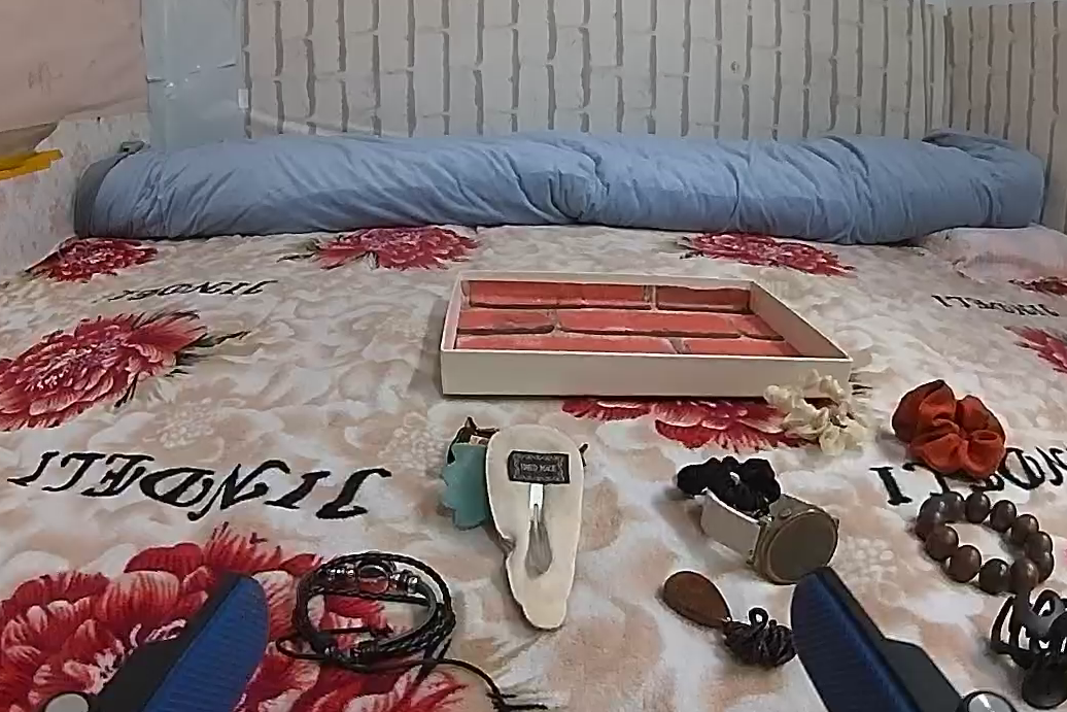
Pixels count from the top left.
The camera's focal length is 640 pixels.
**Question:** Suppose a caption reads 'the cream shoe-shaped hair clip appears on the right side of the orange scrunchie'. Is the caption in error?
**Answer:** yes

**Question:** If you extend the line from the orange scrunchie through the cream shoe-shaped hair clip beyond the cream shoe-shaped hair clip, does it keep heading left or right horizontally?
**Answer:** left

